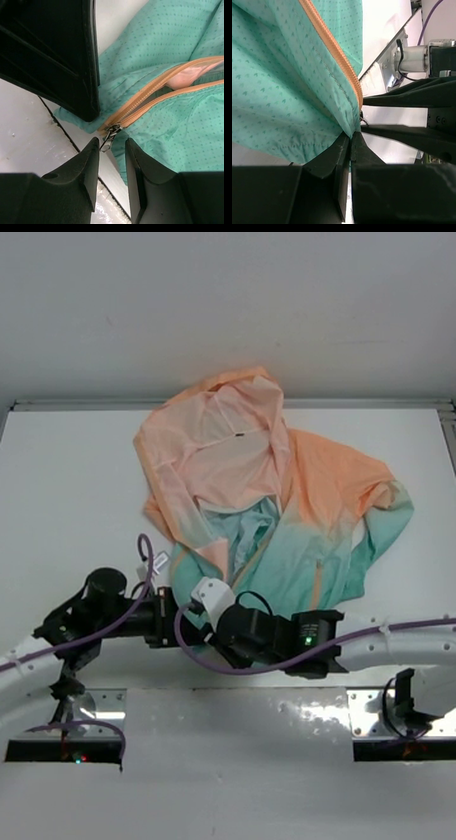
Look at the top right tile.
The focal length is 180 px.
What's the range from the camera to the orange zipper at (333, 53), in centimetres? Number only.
11.8
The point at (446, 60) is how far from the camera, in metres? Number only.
0.370
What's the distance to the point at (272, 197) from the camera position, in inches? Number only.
1.2
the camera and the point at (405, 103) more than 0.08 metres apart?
yes
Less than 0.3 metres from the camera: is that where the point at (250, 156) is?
yes
